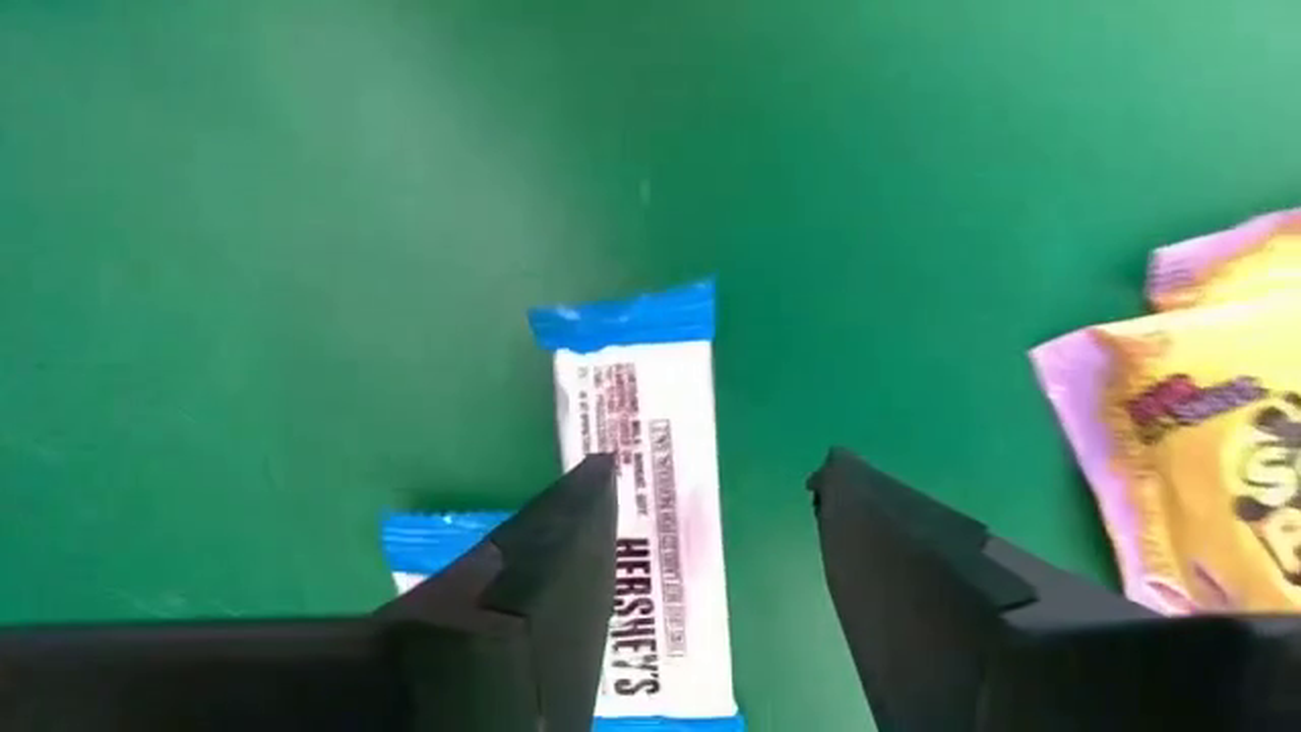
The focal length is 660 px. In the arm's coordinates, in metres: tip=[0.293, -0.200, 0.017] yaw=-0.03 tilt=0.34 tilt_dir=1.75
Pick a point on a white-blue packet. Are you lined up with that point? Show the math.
White-blue packet: pixel (655, 507)
Spot straight below the gripper: (724, 464)
Offset right in the picture ≈ -0.013 m
Offset up in the picture ≈ -0.008 m
Picture right, in the arm's axes = (cos(yaw), sin(yaw)) = (cos(-0.03), sin(-0.03)) = (1.000, -0.030)
Picture up, in the arm's axes = (-sin(yaw), cos(yaw)) = (0.030, 1.000)
Move = offset right × picture right + offset up × picture up = -0.013 × (1.000, -0.030) + (-0.008) × (0.030, 1.000) = (-0.013, -0.008) m
New position = tip + move = (0.293, -0.200) + (-0.013, -0.008) = (0.280, -0.208) m
Distance to move = √((-0.013)² + (-0.008)²) = 0.015 m
Lined up (within 0.02 m)? 0.015 < 0.02, so yes
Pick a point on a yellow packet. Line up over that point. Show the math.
Yellow packet: pixel (1200, 425)
Spot straight below the gripper: (724, 464)
Offset right in the picture ≈ 0.082 m
Offset up in the picture ≈ 0.008 m
Picture right, in the arm's axes = (cos(yaw), sin(yaw)) = (cos(-0.03), sin(-0.03)) = (1.000, -0.030)
Picture up, in the arm's axes = (-sin(yaw), cos(yaw)) = (0.030, 1.000)
Move = offset right × picture right + offset up × picture up = 0.082 × (1.000, -0.030) + 0.008 × (0.030, 1.000) = (0.082, 0.006) m
New position = tip + move = (0.293, -0.200) + (0.082, 0.006) = (0.375, -0.194) m
Distance to move = √(0.082² + 0.006²) = 0.082 m
Already lined up (within 0.02 m)? 0.082 ≥ 0.02, so no
